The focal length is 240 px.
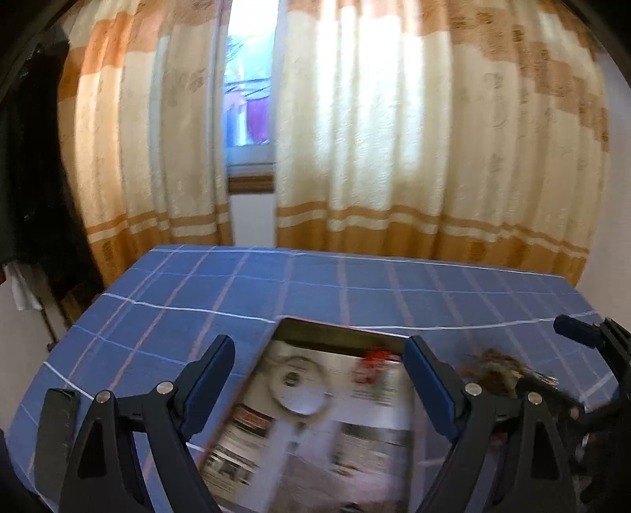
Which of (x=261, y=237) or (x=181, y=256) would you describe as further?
(x=261, y=237)

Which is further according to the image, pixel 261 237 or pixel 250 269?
pixel 261 237

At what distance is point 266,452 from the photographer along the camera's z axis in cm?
15.7

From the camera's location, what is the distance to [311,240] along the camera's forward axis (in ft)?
2.685

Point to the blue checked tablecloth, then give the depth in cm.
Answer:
(276, 292), 35.7 cm

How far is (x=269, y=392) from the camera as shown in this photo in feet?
0.681

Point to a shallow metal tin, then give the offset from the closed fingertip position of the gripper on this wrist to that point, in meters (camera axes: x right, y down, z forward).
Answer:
[316,414], offset (-0.001, 0.098, 0.064)

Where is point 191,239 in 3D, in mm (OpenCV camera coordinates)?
(-406, -100, 702)

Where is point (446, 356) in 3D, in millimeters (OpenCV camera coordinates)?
(161, 106, 258)

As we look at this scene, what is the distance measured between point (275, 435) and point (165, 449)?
164 millimetres

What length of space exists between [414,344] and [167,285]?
1.272 feet

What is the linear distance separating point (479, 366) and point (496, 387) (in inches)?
1.55

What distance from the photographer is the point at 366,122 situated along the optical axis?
1.948 feet

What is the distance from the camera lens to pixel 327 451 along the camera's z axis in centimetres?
16.3

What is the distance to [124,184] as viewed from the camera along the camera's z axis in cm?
61.6

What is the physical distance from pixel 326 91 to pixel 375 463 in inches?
31.17

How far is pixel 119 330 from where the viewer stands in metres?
0.250

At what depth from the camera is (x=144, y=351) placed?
0.762 ft

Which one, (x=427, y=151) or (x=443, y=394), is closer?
(x=443, y=394)
